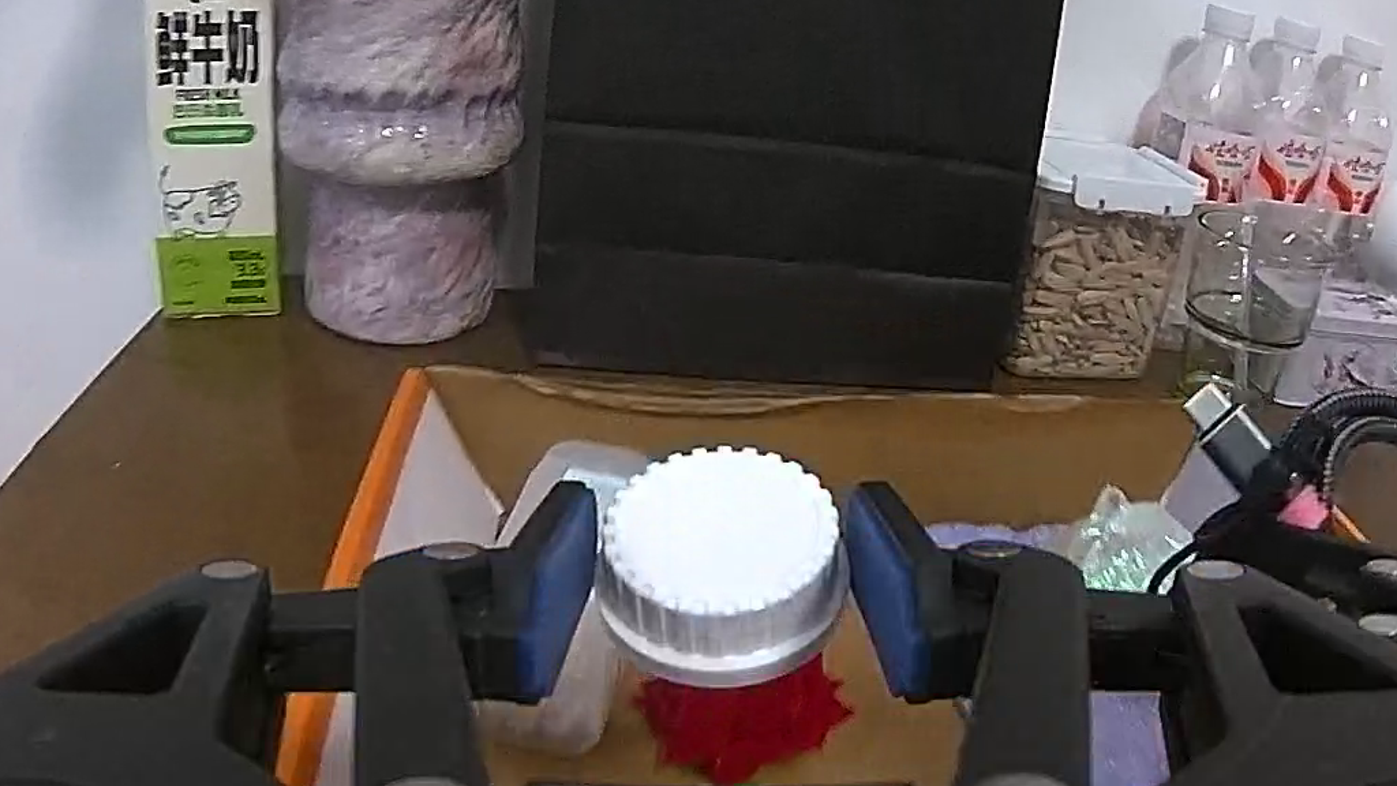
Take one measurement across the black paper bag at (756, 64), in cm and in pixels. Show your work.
Real size: about 25.1 cm
Edge pixels: (549, 39), (1047, 99)
Size in pixels = sqrt((1047 - 549)^2 + (99 - 39)^2) = 502 px
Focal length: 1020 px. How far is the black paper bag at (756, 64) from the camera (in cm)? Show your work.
Depth = focal length * real size / size in pixels = 1020 * 25.1 / 502 = 51.0 cm
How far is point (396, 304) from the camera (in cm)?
52.0
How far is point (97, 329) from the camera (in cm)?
62.9
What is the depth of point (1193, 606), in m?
0.090
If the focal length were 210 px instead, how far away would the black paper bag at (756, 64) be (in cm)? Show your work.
Depth = focal length * real size / size in pixels = 210 * 25.1 / 502 = 10.5 cm
